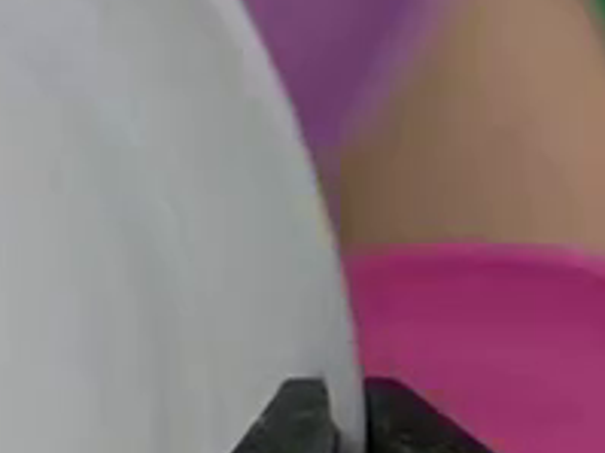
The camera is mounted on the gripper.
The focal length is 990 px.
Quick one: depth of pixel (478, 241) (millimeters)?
212 millimeters
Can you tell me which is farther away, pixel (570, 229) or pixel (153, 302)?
Pixel (570, 229)
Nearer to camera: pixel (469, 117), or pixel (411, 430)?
Pixel (411, 430)
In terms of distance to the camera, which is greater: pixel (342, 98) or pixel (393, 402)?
Pixel (342, 98)
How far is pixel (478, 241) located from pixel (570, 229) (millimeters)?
19 millimeters
